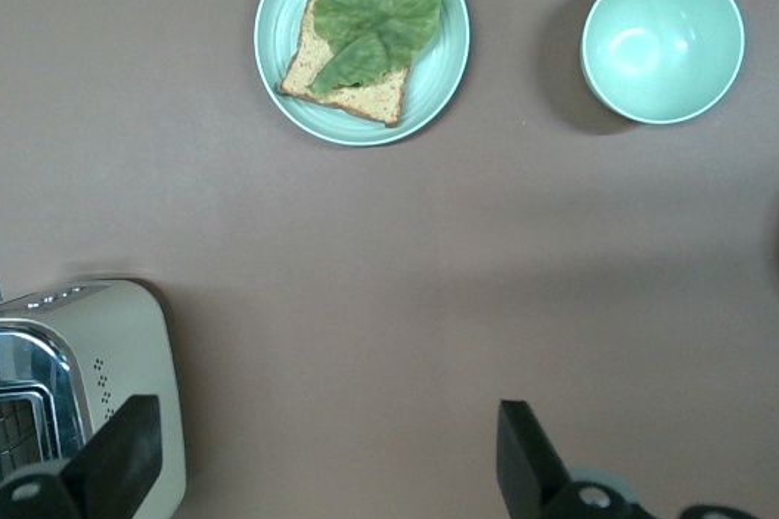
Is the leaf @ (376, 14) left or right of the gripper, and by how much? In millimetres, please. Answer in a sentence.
It's 20 mm to the right.
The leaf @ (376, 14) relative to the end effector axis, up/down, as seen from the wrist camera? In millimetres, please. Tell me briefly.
Just 216 mm up.
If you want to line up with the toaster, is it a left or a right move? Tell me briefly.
Left, that's it.
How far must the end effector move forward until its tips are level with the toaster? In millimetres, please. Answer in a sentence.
I'd say 241 mm.
